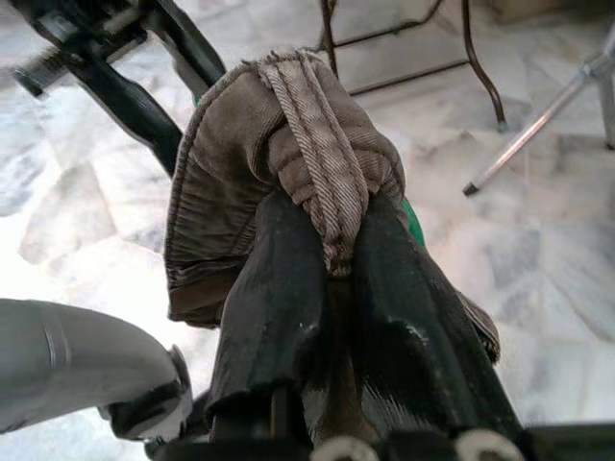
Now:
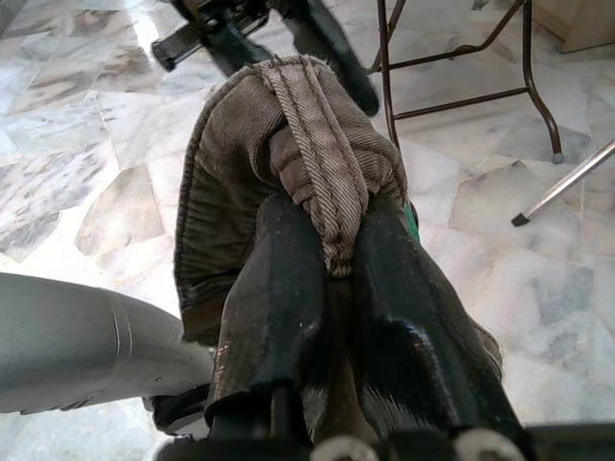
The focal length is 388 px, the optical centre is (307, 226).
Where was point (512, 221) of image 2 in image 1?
[463, 191]
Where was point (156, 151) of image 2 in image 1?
[99, 147]
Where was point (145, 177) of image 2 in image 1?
[90, 176]
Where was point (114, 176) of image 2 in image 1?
[56, 178]
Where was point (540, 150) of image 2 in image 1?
[485, 120]
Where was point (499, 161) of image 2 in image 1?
[448, 134]
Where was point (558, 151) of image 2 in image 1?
[502, 120]
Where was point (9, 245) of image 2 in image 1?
out of view
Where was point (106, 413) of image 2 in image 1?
[70, 426]
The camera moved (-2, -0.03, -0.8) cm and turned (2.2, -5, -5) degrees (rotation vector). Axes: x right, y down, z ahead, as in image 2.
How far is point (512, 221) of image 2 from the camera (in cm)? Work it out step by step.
Same point in image 1: (463, 191)
Lens distortion: small
Without the rotation = (463, 191) rotated by (-2.2, 5, 5) degrees = (505, 221)
Disparity in x = 505 - 512 = -7 px, too small to triangulate
Depth by eye ≈ 95.8 cm
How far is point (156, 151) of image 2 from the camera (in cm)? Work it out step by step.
Same point in image 1: (99, 147)
Lens distortion: small
Without the rotation = (99, 147) rotated by (-2.2, 5, 5) degrees = (149, 150)
Disparity in x = 149 - 156 = -7 px, too small to triangulate
Depth by eye ≈ 131.8 cm
